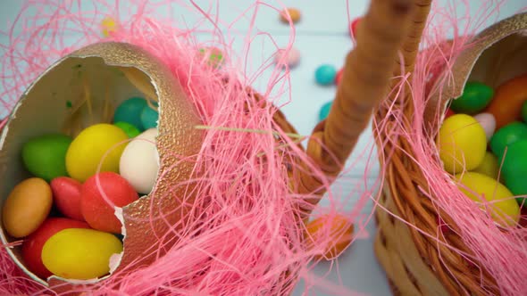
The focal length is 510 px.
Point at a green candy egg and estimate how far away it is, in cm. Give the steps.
Position in the image: (46, 155)
Opposite edges: (28, 169), (71, 138)
Size in pixels = √((71 - 28)² + (169 - 138)²) = 53 px
Real size ≈ 1.3 cm
Distance = focal length · real size / size in pixels = 510 · 1.3 / 53 = 12.5 cm
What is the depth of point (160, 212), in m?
0.109
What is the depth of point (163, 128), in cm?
10.9
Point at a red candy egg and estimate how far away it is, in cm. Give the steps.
Position in the image: (41, 239)
Opposite edges: (26, 266), (64, 217)
Size in pixels = √((64 - 26)² + (266 - 217)²) = 62 px
Real size ≈ 1.4 cm
Distance = focal length · real size / size in pixels = 510 · 1.4 / 62 = 11.5 cm
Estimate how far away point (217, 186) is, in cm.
11.5
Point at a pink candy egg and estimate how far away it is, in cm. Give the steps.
Position in the image: (105, 201)
Opposite edges: (96, 229), (114, 173)
Size in pixels = √((114 - 96)² + (229 - 173)²) = 59 px
Real size ≈ 1.3 cm
Distance = focal length · real size / size in pixels = 510 · 1.3 / 59 = 11.2 cm
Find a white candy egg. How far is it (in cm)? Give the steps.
Position in the image: (140, 161)
Opposite edges: (138, 192), (146, 129)
Size in pixels = √((146 - 138)² + (192 - 129)²) = 64 px
Real size ≈ 1.4 cm
Distance = focal length · real size / size in pixels = 510 · 1.4 / 64 = 11.2 cm
